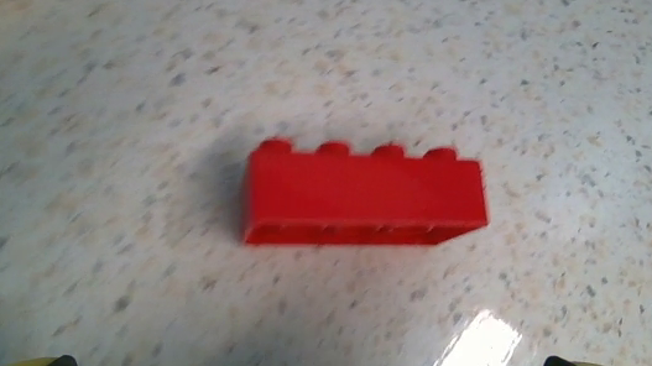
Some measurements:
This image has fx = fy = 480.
Figure out the length of the lone red brick at (x=364, y=197). Answer in mm. Return JSON.
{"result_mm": 64}
